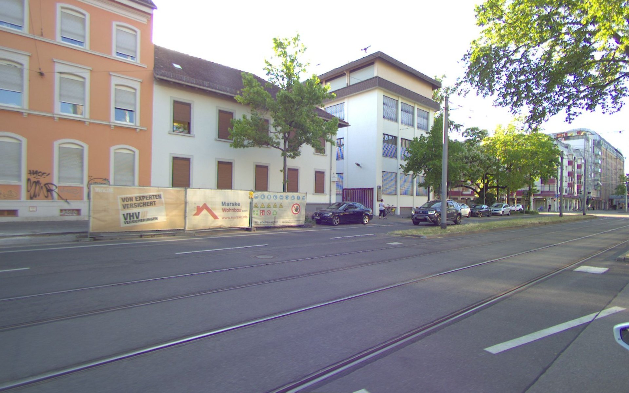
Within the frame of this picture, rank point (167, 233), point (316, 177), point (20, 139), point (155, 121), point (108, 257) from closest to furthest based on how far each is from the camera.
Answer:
point (108, 257), point (167, 233), point (20, 139), point (155, 121), point (316, 177)

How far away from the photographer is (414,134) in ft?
121

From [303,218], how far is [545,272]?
46.0 feet

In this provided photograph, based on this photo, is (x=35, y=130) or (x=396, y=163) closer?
(x=35, y=130)

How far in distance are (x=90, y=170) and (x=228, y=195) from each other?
25.0 feet

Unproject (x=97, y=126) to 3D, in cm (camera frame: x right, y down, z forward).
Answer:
(-1140, -359, 1673)

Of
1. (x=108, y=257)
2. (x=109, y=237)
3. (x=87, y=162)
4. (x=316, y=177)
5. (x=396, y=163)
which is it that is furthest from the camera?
(x=396, y=163)

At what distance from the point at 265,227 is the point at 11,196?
11.5 metres

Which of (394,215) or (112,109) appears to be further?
(394,215)

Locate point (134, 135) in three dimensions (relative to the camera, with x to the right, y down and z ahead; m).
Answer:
(-10.12, -3.40, 17.84)

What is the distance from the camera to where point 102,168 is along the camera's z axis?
55.4 ft

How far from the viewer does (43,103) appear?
50.2ft

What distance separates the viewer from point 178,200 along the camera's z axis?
535 inches

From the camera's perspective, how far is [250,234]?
13.0 meters

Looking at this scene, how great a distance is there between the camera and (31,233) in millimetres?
12241

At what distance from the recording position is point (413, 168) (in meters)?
31.0

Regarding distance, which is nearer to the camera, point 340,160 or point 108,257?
point 108,257

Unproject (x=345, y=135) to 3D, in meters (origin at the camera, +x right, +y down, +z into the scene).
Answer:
(3.10, -6.55, 34.86)

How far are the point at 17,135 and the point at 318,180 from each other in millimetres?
18520

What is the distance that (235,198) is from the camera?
15.6 meters

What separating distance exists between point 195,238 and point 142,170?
29.1 feet

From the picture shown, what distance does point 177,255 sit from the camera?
823 cm

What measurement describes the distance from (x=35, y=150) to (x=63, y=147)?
106cm
